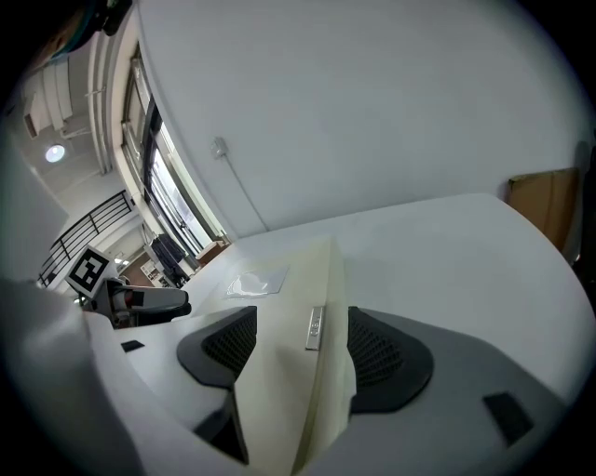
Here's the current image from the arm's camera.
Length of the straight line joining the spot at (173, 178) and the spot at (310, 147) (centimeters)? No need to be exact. about 188 cm
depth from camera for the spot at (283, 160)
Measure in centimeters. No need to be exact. about 50 cm
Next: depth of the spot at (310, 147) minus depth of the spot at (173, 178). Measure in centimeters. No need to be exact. about -91 cm
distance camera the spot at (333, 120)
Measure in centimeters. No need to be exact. about 36 cm
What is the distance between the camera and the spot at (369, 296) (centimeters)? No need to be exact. about 17 cm
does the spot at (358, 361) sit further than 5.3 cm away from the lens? yes
